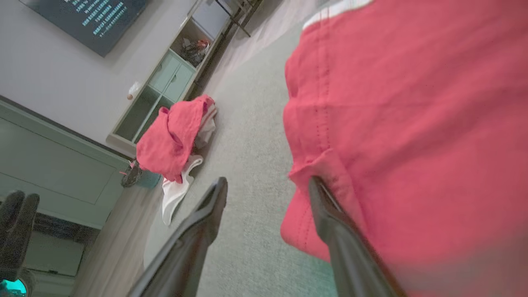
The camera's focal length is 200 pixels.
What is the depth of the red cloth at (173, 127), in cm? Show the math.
Physical span ≈ 12.4 cm
Edge pixels: (155, 172), (184, 101)
Apparent span = √((184 - 155)² + (172 - 101)²) = 77 px
Distance = focal length × physical span / apparent span = 200 × 12.4 / 77 = 32.2 cm
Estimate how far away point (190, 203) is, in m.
0.281
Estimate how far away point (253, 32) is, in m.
1.864
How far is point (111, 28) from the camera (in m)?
1.759
